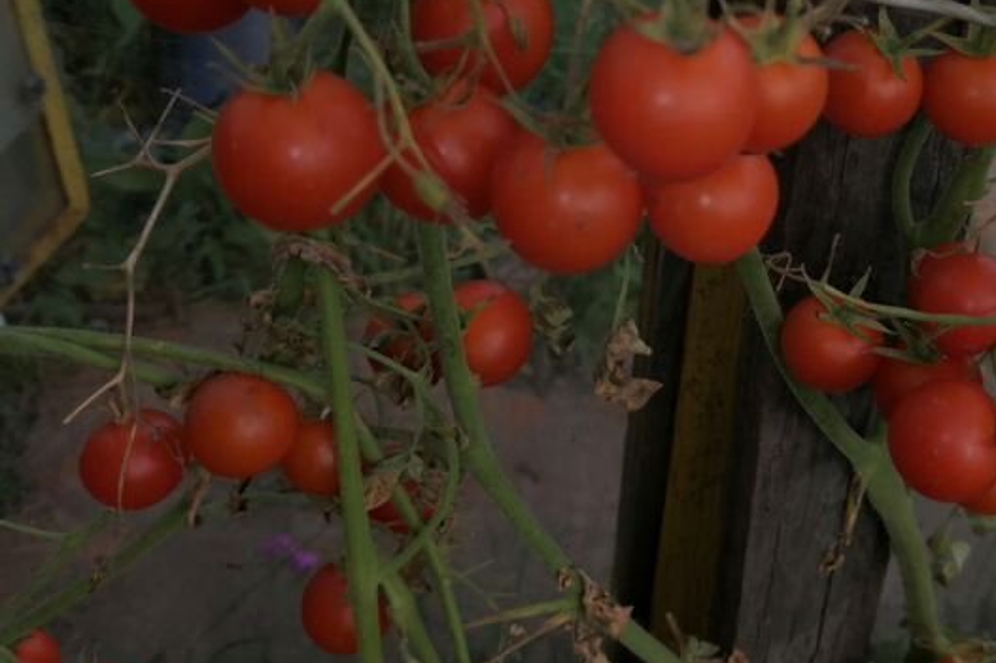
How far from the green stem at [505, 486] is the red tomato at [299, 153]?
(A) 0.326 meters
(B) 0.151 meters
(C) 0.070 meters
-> B
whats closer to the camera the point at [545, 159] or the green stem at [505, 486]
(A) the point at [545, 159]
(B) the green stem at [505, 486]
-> A
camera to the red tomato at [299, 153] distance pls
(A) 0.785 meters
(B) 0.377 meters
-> B
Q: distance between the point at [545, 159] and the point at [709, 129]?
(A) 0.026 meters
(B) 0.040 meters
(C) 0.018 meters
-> B
